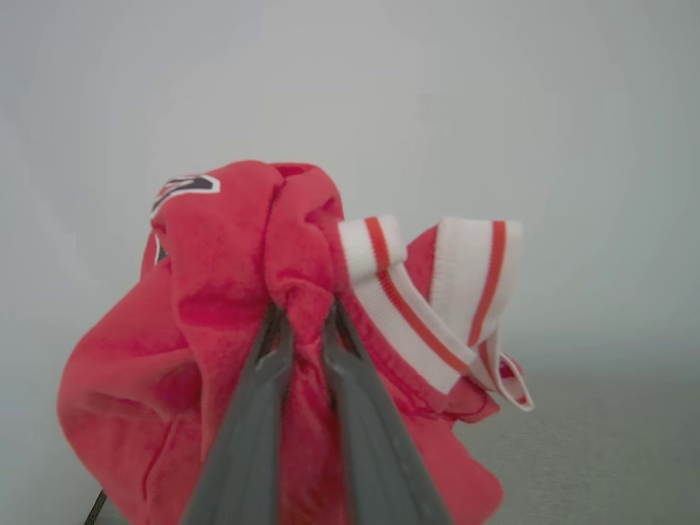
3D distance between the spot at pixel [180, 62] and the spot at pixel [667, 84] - 52.9 cm
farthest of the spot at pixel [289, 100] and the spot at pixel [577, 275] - The spot at pixel [577, 275]
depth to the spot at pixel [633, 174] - 44.1 cm
